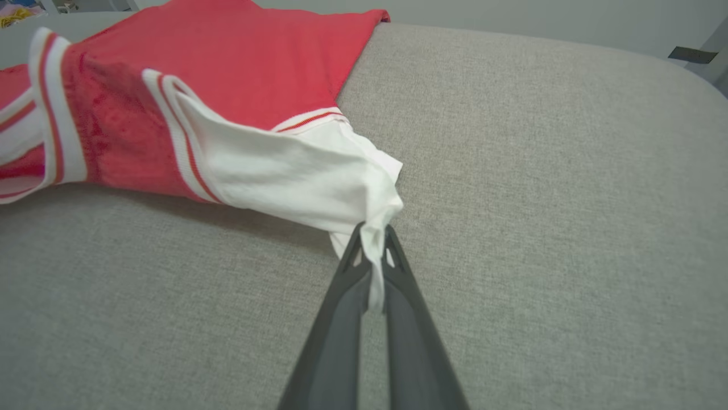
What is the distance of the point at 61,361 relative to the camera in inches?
5.38

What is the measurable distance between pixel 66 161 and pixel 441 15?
55.7 cm

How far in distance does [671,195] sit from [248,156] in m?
0.264

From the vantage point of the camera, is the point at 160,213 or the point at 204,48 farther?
the point at 204,48

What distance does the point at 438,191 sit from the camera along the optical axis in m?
0.175

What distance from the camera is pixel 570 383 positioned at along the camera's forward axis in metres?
0.121

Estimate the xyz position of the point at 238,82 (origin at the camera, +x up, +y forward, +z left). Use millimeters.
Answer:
(101, 229, 103)

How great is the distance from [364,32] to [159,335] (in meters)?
0.306

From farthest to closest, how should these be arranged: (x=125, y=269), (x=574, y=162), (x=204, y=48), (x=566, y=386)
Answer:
(x=204, y=48)
(x=574, y=162)
(x=125, y=269)
(x=566, y=386)

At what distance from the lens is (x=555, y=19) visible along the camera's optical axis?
0.447 m

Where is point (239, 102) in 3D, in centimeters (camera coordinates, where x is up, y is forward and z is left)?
(7.9, 21.4, 9.5)

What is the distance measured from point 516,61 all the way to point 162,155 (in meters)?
0.305

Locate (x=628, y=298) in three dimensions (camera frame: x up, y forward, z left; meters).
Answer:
(-0.049, 0.140, -0.139)

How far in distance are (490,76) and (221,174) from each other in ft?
0.773

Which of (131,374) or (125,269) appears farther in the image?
(125,269)

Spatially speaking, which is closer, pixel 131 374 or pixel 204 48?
pixel 131 374

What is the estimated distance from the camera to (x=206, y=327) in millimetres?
141

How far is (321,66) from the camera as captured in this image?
0.236 m

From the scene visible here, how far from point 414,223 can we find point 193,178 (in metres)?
0.127

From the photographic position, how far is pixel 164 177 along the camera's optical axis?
16.1 cm

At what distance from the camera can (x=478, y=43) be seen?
0.958ft

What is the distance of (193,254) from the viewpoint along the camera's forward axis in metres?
0.160

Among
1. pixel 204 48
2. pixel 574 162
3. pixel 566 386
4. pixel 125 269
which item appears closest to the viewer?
pixel 566 386
